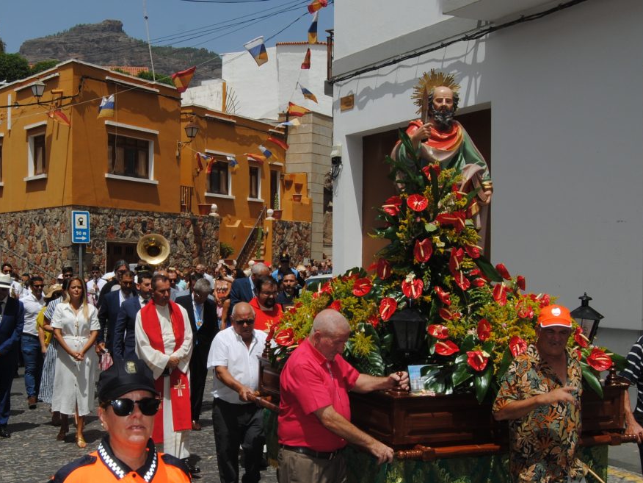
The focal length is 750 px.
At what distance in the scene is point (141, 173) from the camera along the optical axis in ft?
80.6

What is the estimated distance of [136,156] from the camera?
2439 cm

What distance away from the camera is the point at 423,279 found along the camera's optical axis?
4993 mm

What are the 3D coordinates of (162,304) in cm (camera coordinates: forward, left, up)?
(720, 154, -61)

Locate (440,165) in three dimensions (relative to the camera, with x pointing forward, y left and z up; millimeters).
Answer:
(5812, -923, 592)

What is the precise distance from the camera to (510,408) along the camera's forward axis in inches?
161

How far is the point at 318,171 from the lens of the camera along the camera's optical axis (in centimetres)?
3323

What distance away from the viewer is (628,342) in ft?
28.7

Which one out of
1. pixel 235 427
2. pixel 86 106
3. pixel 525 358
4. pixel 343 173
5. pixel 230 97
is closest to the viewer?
pixel 525 358

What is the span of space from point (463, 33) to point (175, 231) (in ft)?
53.9

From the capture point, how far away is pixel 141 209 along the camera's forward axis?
2435 centimetres

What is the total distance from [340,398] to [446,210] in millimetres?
1496

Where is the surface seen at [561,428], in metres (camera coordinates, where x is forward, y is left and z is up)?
(4.21, -1.34, -1.05)

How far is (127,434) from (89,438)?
6909 millimetres

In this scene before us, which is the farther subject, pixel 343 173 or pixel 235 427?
pixel 343 173

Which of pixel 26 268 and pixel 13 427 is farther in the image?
pixel 26 268

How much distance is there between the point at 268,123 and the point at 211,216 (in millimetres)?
5984

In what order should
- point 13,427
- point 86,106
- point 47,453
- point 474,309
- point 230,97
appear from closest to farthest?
point 474,309
point 47,453
point 13,427
point 86,106
point 230,97

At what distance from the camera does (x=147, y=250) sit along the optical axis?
22602 mm

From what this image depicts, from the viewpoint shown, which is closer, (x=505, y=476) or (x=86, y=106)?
(x=505, y=476)

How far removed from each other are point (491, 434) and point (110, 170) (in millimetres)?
20643

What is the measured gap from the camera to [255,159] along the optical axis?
30.6 metres

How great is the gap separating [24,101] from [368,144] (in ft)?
48.6
